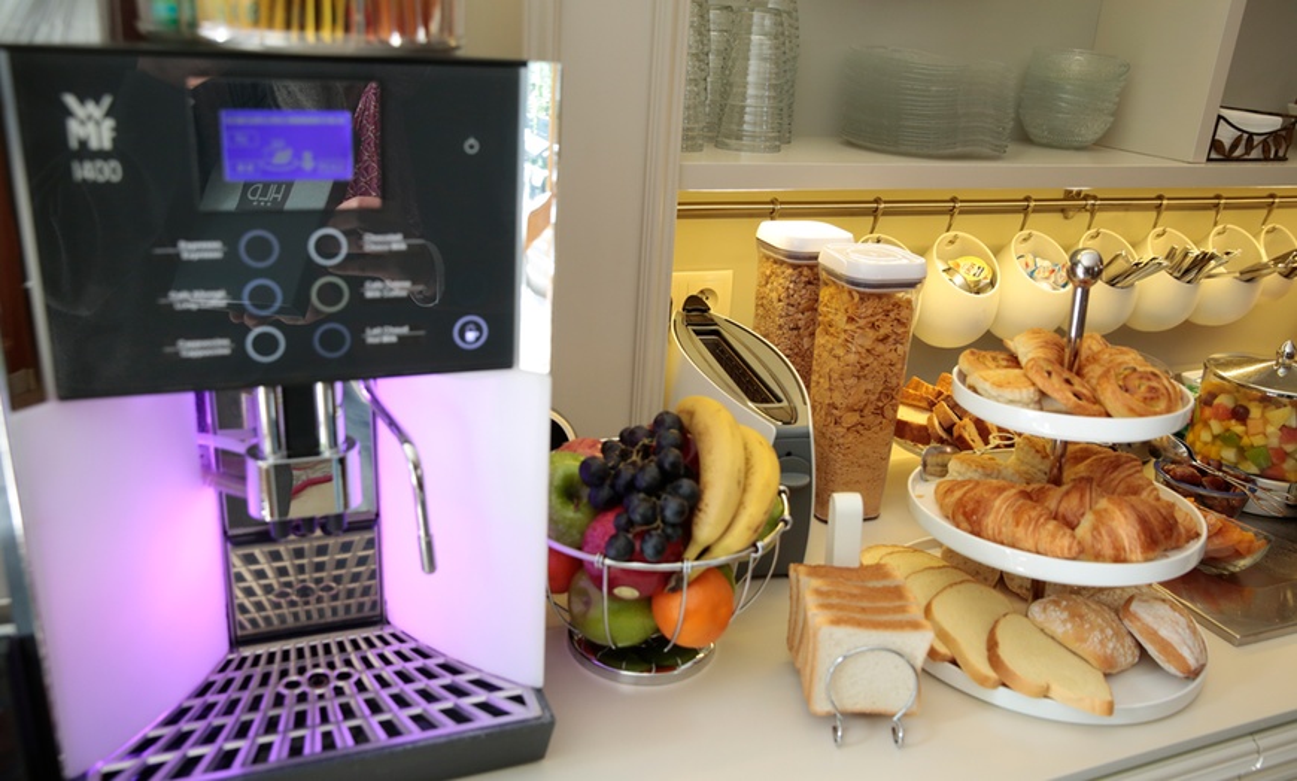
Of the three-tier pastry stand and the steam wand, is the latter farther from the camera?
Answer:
no
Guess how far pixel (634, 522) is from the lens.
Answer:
1.31 meters
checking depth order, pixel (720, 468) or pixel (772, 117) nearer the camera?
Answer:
pixel (720, 468)
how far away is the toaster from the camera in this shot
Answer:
1.55 meters
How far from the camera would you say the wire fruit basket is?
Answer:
1.39 meters
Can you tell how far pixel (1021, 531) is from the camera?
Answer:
1.39 meters
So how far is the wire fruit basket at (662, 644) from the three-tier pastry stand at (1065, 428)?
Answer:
0.39 meters
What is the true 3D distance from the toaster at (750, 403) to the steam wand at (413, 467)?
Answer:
0.46 meters
